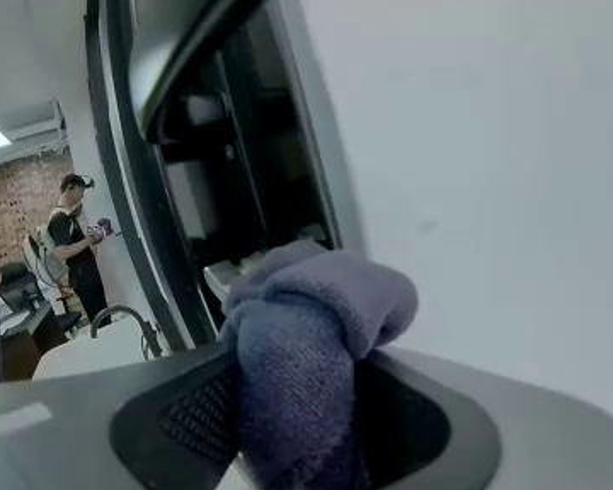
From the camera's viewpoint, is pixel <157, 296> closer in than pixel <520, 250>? no
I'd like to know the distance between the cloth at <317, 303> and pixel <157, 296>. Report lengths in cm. 184.8
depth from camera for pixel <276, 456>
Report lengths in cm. 7.9
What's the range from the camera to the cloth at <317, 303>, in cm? 8.6
